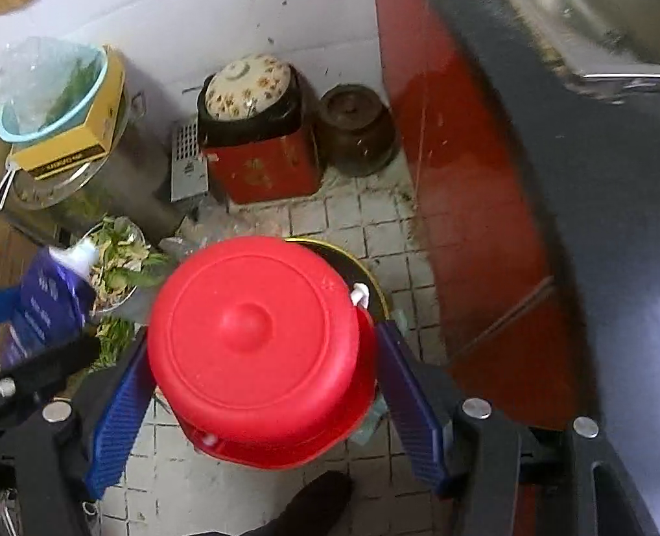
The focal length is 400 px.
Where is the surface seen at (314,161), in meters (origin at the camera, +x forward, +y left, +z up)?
(0.999, 0.038, 0.274)

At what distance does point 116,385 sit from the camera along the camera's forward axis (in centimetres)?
8.1

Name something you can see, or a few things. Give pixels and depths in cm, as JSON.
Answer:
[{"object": "dark shoe", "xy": [305, 521], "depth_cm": 66.3}, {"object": "red plastic lid", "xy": [258, 347], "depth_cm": 8.9}]

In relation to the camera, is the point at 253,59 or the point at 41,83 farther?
the point at 253,59

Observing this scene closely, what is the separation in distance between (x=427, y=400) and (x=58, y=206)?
3.273ft

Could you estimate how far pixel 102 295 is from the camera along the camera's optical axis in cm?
79.3

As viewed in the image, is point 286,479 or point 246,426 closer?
point 246,426

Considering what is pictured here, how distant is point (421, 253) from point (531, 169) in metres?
0.794

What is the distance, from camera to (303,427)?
0.089 metres

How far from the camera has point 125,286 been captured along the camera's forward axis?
79.7 cm

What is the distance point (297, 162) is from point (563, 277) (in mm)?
822

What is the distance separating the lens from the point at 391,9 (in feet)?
2.106

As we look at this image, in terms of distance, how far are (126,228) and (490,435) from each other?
2.960ft

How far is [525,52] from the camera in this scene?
240 millimetres

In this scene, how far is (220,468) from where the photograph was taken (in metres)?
0.868

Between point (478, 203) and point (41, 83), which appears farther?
point (41, 83)

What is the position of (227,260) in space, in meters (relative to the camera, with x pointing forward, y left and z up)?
(0.096, 0.025, 0.002)

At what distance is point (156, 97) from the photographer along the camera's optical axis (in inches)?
39.03
